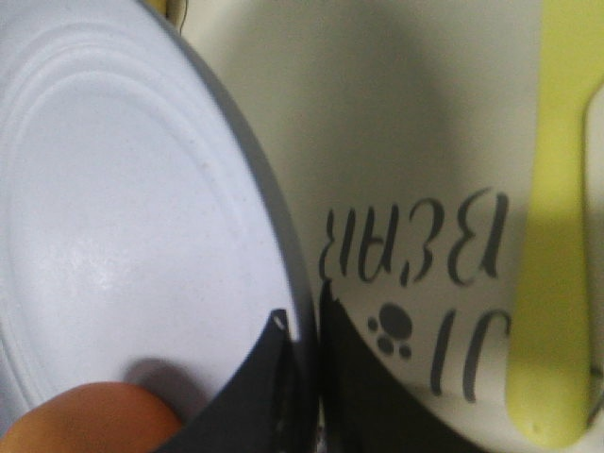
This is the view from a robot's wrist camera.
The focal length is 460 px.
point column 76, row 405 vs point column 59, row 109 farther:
point column 59, row 109
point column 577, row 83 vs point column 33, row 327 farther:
point column 33, row 327
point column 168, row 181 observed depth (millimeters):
141
